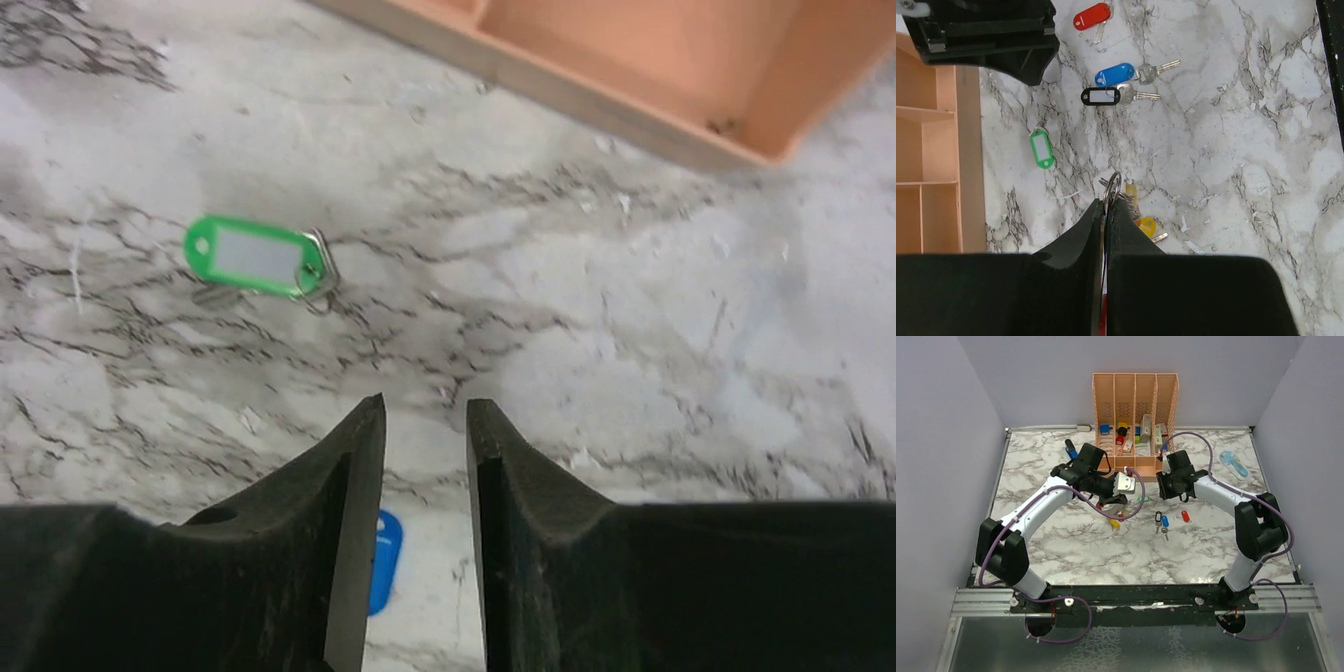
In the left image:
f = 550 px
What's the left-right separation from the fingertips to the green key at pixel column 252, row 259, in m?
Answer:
0.060 to the left
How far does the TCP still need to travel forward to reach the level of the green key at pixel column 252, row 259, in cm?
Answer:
6.0
